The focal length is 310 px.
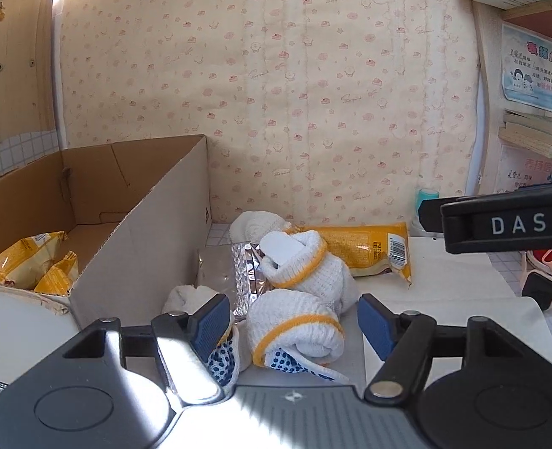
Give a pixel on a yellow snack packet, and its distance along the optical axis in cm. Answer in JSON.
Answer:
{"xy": [364, 249], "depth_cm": 27.6}

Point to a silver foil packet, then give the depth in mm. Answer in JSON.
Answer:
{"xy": [242, 275], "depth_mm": 251}

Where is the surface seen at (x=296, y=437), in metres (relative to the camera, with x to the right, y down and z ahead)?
(0.003, 0.038, 0.047)

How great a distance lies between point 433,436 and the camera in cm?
4.1

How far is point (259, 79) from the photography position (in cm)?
33.2

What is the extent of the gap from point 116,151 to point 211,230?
167mm

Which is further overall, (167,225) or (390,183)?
(390,183)

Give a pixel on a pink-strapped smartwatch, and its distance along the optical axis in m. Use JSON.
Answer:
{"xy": [546, 287], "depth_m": 0.211}

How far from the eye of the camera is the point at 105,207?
0.398 m

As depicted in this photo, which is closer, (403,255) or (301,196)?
(403,255)

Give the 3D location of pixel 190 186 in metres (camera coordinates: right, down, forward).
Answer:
(-0.081, -0.035, 0.288)

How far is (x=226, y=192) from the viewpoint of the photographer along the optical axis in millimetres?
404

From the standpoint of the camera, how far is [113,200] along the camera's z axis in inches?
15.50

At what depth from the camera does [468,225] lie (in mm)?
97

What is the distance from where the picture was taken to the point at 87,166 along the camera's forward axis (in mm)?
371

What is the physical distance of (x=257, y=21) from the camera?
0.984 feet

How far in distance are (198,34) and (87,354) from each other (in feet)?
1.164

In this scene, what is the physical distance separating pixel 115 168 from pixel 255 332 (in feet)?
1.014

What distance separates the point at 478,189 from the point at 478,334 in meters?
0.330

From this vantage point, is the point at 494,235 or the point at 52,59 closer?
the point at 494,235

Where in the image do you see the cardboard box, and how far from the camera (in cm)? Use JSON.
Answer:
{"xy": [150, 224], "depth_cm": 18.0}
